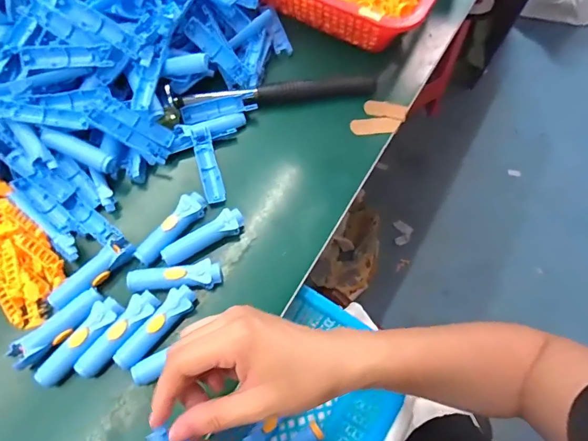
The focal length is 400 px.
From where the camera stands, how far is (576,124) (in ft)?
5.17

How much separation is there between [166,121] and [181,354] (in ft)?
0.85

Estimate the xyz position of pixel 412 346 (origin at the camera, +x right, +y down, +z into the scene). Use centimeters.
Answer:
(8.7, 9.2, 29.5)

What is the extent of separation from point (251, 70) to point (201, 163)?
0.12 meters

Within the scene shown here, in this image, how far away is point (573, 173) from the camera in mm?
1638

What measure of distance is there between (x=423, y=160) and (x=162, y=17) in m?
1.10

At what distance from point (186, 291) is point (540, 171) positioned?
1.74 meters

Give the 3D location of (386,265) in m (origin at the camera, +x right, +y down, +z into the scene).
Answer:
(0.275, 0.134, 1.193)

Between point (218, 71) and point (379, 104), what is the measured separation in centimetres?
18.2

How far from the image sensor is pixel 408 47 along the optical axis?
591 millimetres

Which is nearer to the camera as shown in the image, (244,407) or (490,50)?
(244,407)

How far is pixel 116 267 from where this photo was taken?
0.35 m

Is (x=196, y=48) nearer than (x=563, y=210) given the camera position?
Yes

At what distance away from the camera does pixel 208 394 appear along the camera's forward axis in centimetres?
26.5

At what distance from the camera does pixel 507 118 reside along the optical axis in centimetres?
163.4

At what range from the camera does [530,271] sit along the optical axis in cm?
194.6

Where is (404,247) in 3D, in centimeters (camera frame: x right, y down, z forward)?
(34.0, 8.2, 123.1)

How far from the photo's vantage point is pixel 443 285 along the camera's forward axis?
1.29m

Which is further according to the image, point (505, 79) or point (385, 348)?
point (505, 79)

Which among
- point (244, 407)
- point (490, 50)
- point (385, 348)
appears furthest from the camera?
point (490, 50)

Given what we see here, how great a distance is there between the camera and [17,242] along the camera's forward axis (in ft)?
1.12

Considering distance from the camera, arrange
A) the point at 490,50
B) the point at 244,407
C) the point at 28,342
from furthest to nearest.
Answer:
the point at 490,50 > the point at 28,342 > the point at 244,407

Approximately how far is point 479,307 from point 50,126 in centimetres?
132.4
